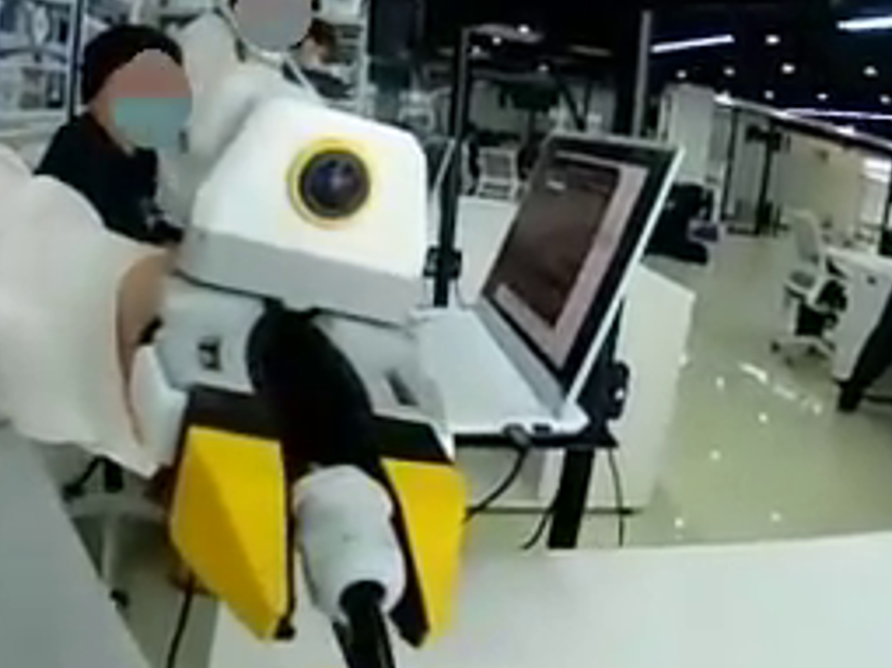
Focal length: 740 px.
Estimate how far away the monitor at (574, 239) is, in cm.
71.1
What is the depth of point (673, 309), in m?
2.05
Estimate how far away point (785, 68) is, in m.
4.95
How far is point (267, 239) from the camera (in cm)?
22.5
